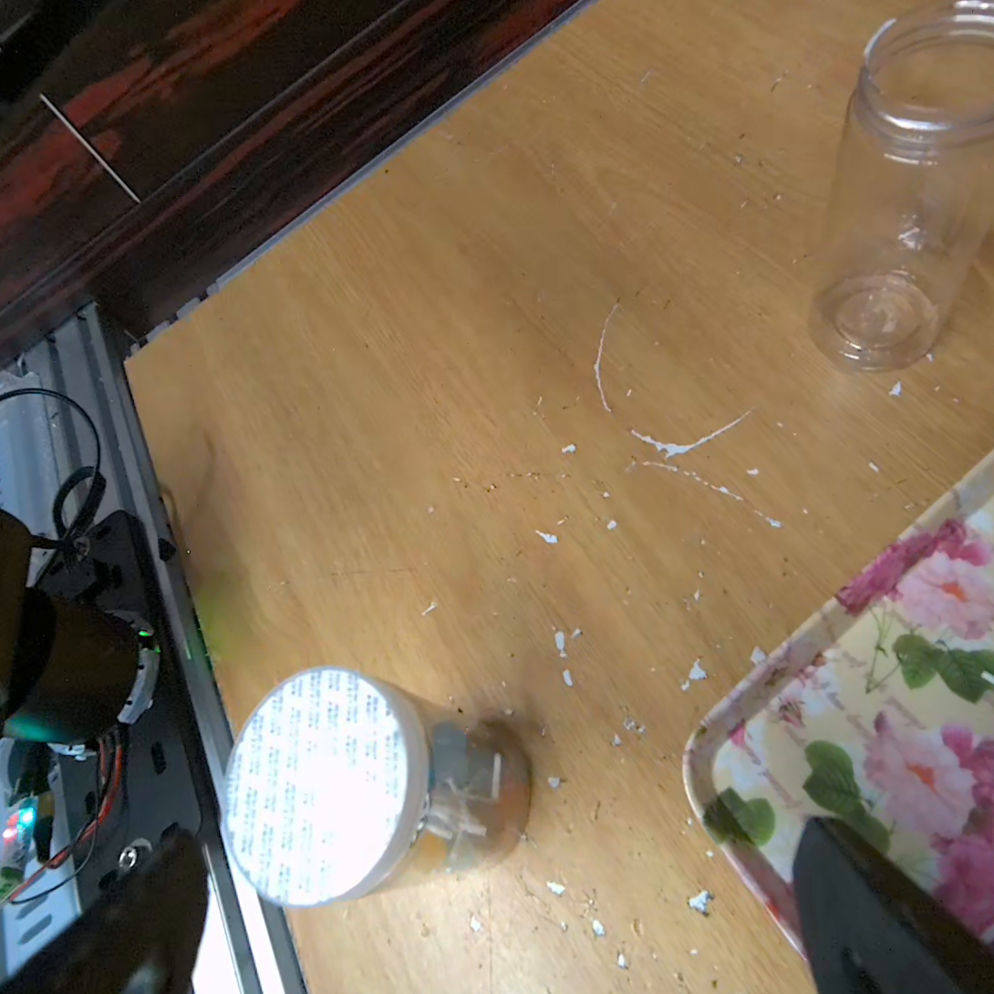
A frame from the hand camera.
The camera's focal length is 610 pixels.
<question>With col = 1 - int(2 * x / width), which index would the lid get, column 1 or column 0?</question>
<answer>column 1</answer>
<question>If the arm picks up the jar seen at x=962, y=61 and sets it down on the lid, is its sideways motion in the image rightward?</question>
<answer>no</answer>
<question>If pixels are streamed from the bottom row upward, does the lid arrive after the jar?</question>
<answer>no</answer>
<question>The jar would vanish from the frame earliest under a pan in which direction, left or right?</question>
<answer>left</answer>
